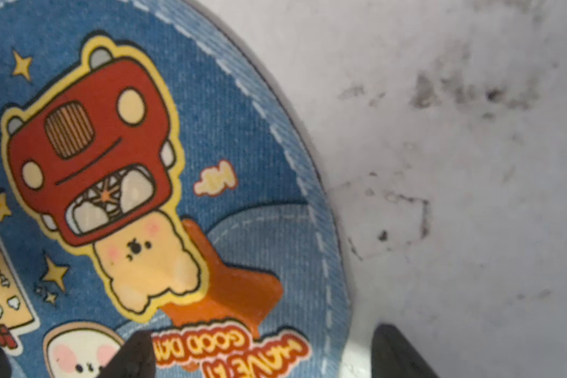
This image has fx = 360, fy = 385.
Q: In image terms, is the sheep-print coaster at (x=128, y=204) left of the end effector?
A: yes
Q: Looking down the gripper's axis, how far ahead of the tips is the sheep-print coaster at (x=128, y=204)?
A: 3.2 cm
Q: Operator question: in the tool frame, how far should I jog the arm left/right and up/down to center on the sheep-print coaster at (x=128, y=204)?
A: 4.2 cm left, then 2.1 cm up
